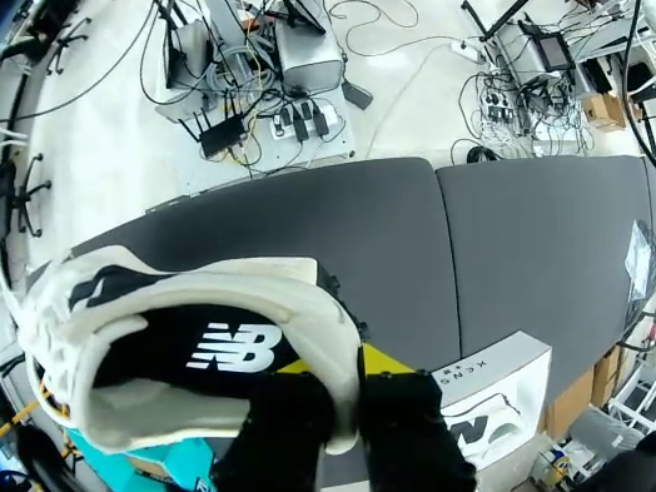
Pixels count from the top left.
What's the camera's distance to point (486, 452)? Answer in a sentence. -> From the viewpoint of this photo, point (486, 452) is 0.362 metres away.
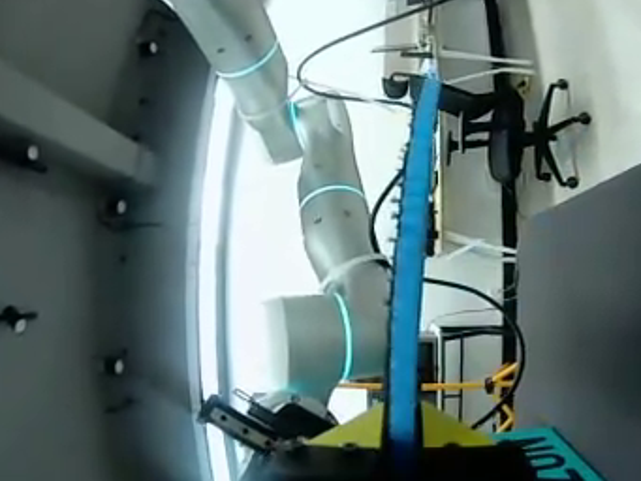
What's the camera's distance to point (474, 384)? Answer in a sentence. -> From the viewpoint of this photo, point (474, 384) is 2.327 metres away.
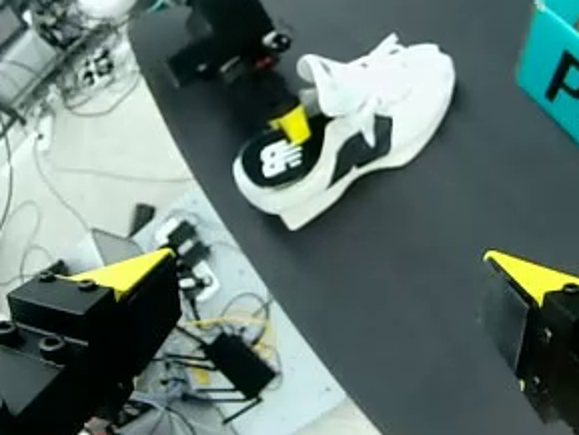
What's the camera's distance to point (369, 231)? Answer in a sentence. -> From the viewpoint of this photo, point (369, 231) is 0.497 metres away.
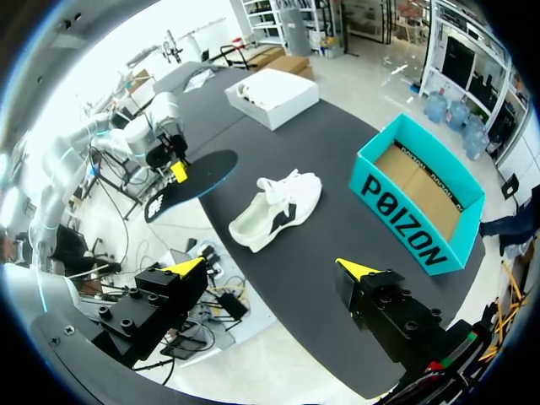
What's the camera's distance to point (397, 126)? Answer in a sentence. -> From the viewpoint of this photo, point (397, 126) is 0.463 metres away.
